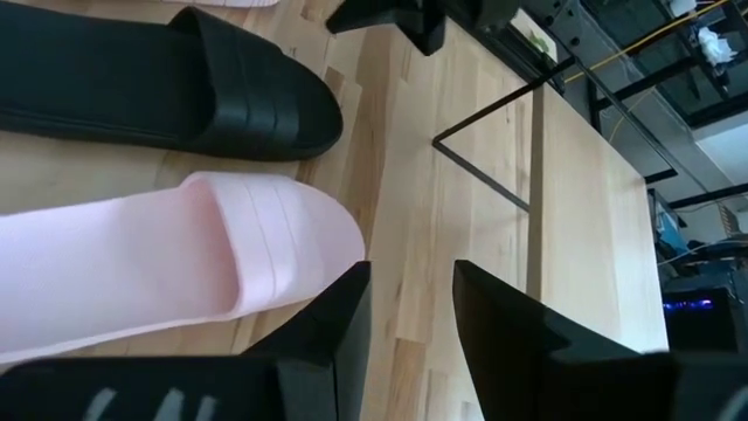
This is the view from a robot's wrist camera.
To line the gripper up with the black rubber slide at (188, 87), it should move 149 mm to the left and 44 mm up.
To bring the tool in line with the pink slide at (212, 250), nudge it left.
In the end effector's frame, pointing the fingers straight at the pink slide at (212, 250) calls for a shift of 120 mm to the left and 53 mm down.
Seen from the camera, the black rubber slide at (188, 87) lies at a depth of 268 mm.
